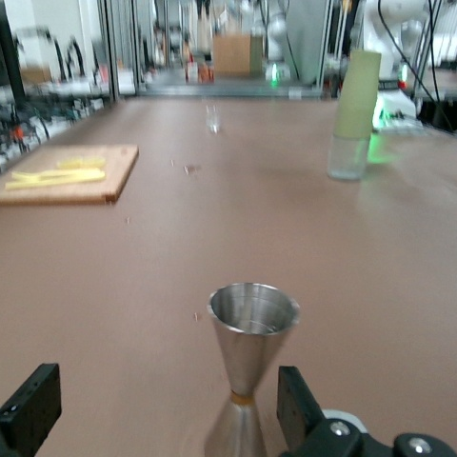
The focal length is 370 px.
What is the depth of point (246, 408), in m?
0.271
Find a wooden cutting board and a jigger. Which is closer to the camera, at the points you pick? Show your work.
Wooden cutting board: at (121, 156), depth ≈ 83.0 cm
Jigger: at (254, 316), depth ≈ 24.5 cm
Depths: 24.5 < 83.0
Closer: jigger
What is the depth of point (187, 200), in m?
0.638
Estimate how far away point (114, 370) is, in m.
0.306
